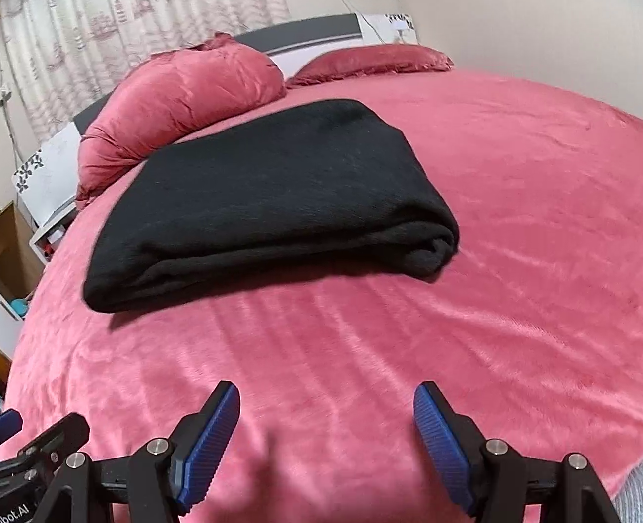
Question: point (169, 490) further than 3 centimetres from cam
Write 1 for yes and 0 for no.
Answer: 1

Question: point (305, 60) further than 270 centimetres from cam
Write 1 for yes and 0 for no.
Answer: 0

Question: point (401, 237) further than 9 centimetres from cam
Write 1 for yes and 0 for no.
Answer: 1

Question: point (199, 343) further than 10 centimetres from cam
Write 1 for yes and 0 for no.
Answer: 1

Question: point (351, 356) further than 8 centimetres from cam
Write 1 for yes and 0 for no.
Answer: 1

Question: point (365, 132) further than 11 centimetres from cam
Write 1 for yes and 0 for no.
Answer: 1

